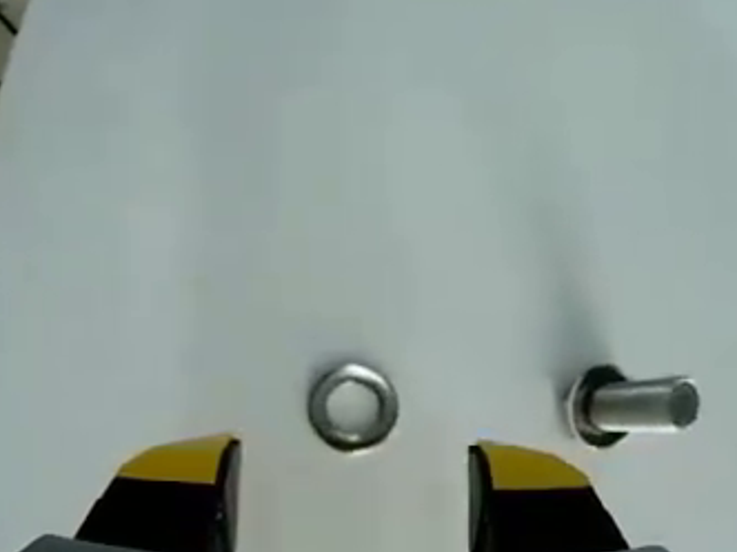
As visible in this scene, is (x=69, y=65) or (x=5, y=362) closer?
(x=5, y=362)

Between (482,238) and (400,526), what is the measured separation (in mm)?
122

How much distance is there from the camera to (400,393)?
178 millimetres

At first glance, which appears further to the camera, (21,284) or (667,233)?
(667,233)

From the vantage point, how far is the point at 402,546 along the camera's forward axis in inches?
6.39

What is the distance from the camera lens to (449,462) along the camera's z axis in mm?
172

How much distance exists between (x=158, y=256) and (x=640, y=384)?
19.2 cm

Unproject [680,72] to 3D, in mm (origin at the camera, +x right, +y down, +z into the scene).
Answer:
(203, -125, 233)

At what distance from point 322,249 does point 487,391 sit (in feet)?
0.287

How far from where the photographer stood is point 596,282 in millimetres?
194

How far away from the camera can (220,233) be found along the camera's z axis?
0.191m

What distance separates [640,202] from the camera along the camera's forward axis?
0.675 feet

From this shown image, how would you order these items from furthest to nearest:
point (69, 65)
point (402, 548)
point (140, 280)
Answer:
point (69, 65), point (140, 280), point (402, 548)

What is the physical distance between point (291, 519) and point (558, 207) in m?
0.174

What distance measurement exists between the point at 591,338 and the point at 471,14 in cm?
18.2

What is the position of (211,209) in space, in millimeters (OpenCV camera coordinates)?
(-67, -28, 194)

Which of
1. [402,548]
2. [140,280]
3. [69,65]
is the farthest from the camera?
[69,65]

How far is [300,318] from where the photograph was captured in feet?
0.604

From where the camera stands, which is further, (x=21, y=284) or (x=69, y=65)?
(x=69, y=65)

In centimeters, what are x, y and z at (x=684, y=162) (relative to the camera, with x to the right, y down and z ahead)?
(17.7, -5.9, 21.4)

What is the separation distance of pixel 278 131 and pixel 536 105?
0.128 meters

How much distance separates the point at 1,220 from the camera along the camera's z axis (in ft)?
0.614

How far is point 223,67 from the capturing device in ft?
0.700
